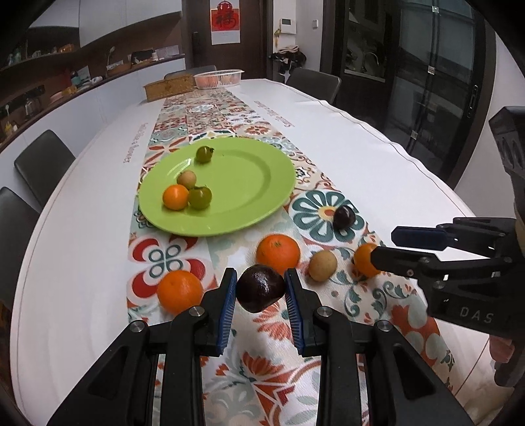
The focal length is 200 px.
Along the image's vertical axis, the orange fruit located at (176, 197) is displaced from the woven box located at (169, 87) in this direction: down.
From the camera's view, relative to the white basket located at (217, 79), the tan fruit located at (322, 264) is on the right.
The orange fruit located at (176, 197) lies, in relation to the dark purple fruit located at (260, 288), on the left side of it in the image.
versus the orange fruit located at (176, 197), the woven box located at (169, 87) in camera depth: farther
